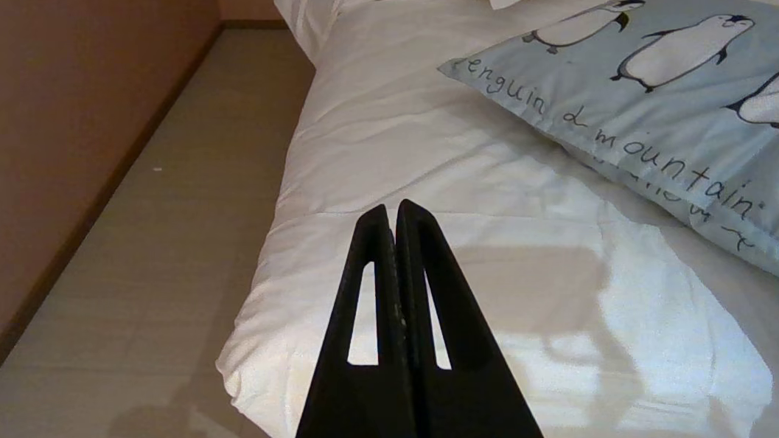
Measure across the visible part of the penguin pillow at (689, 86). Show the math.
Physical span ≈ 23.4 cm
Edges: (628, 187), (742, 0)
Apparent span = sqrt((742 - 628)^2 + (187 - 0)^2) = 219 px
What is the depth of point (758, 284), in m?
0.44
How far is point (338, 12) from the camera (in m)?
1.02
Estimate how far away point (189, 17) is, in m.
1.99
